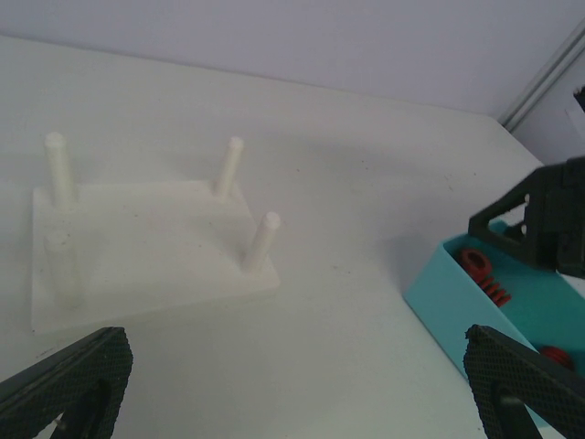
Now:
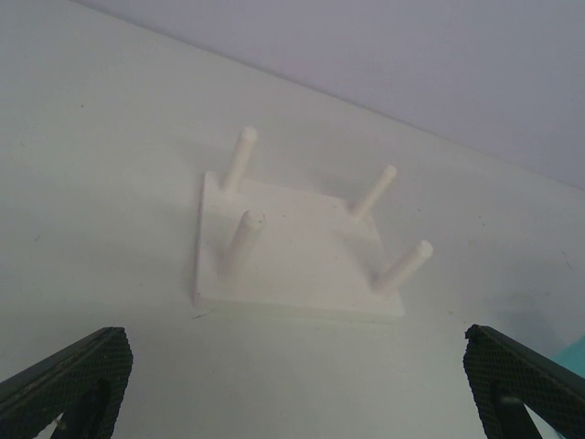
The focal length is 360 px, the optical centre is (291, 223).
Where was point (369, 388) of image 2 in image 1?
[249, 369]
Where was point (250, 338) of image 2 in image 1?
hidden
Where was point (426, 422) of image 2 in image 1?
[311, 384]
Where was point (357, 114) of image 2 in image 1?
[223, 81]
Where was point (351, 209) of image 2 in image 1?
[214, 189]
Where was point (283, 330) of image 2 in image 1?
[148, 338]
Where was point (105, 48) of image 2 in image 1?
out of view
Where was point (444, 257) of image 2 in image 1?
[325, 212]
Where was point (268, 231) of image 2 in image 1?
[117, 238]
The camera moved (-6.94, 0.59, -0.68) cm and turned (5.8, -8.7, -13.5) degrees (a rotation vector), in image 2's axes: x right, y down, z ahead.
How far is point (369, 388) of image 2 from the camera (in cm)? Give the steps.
Match in image 1: (249, 369)
Lens distortion: small
Corrected for the turn = (249, 369) rotated by (-5.8, 8.7, 13.5) degrees = (264, 403)
Parallax in x = 264 - 369 = -105 px
Pixels from centre = 264 - 291 = -27 px
Depth = (focal length × move right - pixels from centre × move ahead) / parallax = (360 × (-6.94) - (-27) × (-0.68)) / (-105) = (-2498.4 - 18.36) / (-105) = -2516.76 / (-105) = 24.0 cm
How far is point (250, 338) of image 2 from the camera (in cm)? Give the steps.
Match in image 1: hidden, so can't triangulate
Depth ≈ 22.7 cm
